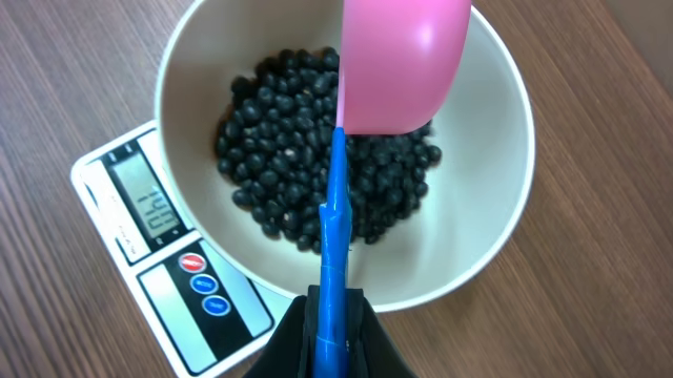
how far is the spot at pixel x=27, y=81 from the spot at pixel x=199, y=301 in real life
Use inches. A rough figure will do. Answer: It's about 7 inches.
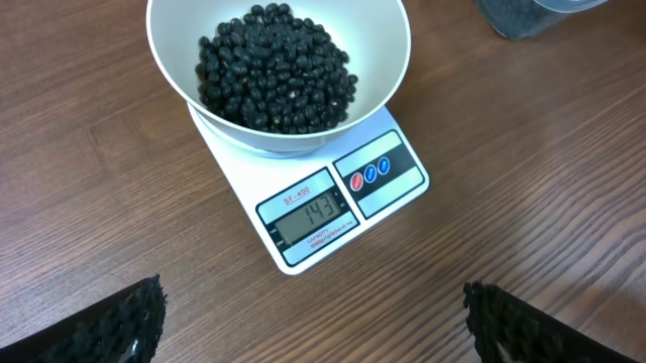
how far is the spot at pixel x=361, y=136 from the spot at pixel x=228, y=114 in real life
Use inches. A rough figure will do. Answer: It's about 4 inches.
